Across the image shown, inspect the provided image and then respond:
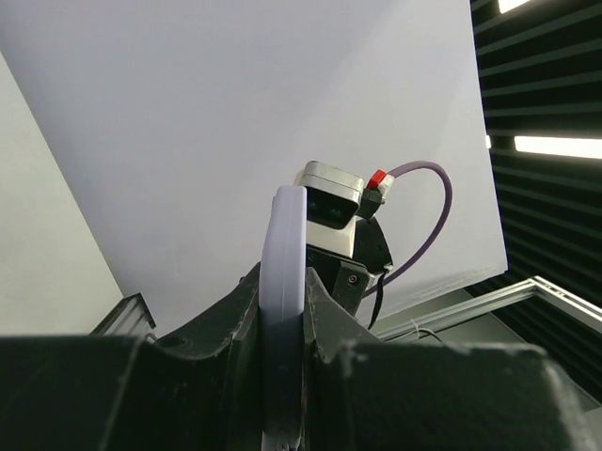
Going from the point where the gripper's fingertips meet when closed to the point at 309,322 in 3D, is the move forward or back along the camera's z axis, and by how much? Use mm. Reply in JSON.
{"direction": "back", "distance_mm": 61}

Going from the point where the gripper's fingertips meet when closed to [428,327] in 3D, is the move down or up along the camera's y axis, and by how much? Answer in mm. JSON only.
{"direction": "down", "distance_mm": 214}

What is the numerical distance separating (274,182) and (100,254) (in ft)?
1.313

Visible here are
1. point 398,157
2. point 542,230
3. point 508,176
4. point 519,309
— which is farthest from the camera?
point 519,309

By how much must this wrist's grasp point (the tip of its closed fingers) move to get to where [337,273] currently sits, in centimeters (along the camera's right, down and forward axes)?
(3.1, 1.3, 10.7)

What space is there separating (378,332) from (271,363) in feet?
3.086

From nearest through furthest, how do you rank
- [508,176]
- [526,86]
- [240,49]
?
[240,49], [526,86], [508,176]

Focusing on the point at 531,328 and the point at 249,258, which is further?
the point at 531,328

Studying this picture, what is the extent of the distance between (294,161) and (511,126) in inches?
103.55

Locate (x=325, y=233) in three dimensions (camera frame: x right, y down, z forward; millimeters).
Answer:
(20, 3, 275)

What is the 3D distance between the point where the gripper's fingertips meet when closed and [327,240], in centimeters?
12.7

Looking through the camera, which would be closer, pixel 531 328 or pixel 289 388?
pixel 289 388

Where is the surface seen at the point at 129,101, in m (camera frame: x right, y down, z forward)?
(-0.349, -0.265, 0.755)

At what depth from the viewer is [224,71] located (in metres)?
0.766

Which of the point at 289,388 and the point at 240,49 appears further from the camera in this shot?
the point at 240,49

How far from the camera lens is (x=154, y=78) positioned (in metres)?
0.751

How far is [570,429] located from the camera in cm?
2.9

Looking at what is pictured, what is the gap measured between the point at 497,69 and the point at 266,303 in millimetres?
3054

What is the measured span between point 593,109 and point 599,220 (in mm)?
719

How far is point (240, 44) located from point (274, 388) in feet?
2.593

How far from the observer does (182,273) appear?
0.872 metres

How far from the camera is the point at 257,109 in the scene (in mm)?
796

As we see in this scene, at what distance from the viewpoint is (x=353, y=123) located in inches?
32.84

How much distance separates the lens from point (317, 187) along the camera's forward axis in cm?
24.6

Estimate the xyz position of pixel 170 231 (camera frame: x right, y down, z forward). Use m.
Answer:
(-0.291, 0.004, 0.839)

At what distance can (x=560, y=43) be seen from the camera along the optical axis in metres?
2.092

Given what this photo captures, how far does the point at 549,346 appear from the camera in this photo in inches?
119.07
